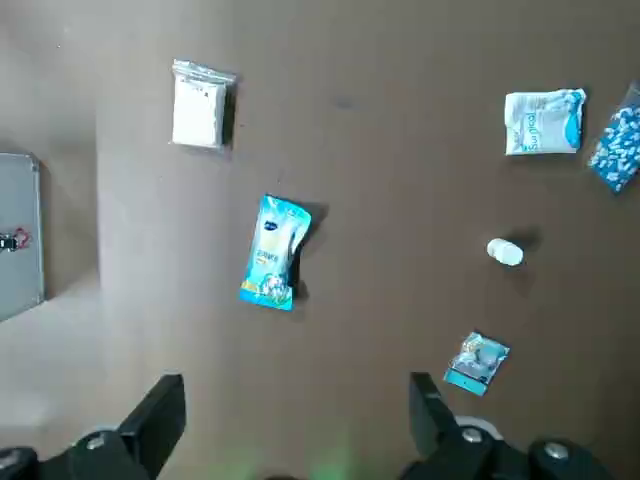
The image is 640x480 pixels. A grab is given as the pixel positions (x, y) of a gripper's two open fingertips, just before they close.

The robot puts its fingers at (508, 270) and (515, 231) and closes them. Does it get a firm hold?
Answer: Yes

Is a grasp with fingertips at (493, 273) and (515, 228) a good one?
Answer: Yes

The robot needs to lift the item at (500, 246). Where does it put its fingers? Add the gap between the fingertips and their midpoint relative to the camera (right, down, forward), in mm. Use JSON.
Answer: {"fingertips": [[494, 265], [511, 236]], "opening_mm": 51, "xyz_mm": [278, 14, 590]}

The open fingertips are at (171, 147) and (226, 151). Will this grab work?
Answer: No

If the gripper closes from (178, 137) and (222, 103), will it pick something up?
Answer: No

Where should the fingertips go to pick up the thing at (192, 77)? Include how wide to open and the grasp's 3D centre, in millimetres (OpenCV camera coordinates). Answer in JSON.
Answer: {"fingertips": [[172, 103], [230, 110]], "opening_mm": 90, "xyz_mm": [-183, -205, 587]}

